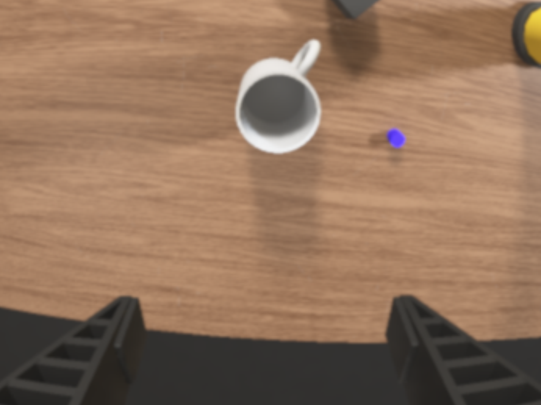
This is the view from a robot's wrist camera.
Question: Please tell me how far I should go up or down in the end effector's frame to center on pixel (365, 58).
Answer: 33 mm up

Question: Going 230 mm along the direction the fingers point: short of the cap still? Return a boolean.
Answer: true

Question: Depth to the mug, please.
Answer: 476 mm

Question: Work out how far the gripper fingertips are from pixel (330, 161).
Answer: 408 mm

